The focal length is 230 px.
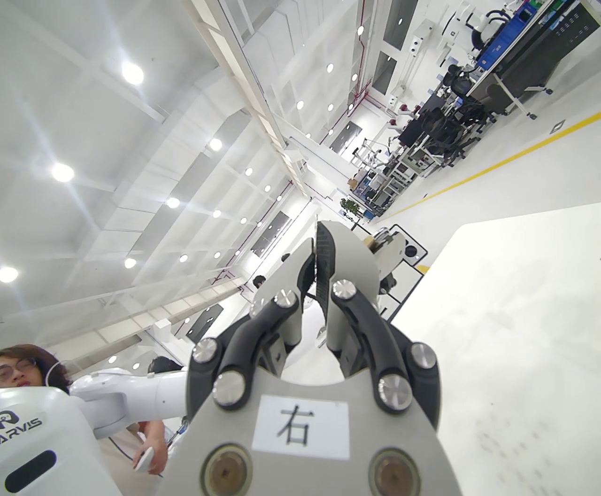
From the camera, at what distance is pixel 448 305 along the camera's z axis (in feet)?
1.549

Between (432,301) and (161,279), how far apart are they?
5904 mm

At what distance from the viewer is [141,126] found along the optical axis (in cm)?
284.7

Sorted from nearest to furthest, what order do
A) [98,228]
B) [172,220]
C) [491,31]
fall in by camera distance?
1. [491,31]
2. [98,228]
3. [172,220]

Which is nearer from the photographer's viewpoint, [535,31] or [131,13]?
[535,31]

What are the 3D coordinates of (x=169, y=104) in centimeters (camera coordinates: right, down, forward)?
(-188.0, -179.2, 293.7)

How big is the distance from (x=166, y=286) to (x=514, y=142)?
22.215 ft

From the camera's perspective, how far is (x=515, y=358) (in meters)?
0.272

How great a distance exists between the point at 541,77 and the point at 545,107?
1.049 feet

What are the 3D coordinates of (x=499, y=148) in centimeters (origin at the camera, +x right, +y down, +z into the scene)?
(233.5, -106.2, 263.4)

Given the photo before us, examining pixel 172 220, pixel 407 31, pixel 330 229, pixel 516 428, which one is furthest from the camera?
pixel 407 31

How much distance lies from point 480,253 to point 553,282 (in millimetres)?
196

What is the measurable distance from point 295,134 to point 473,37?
349.3 centimetres

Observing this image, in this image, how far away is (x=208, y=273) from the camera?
21.232 feet

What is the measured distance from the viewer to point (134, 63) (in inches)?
91.34

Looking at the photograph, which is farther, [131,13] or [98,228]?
[98,228]

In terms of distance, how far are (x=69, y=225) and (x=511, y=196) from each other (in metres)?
5.033

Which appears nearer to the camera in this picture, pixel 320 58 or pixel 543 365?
pixel 543 365

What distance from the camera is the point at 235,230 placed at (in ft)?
21.774

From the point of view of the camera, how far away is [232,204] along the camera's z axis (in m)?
5.880

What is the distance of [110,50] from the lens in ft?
6.776

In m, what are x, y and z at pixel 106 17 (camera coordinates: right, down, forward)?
(-1.939, -2.107, 1.853)

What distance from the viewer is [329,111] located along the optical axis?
21.697 feet
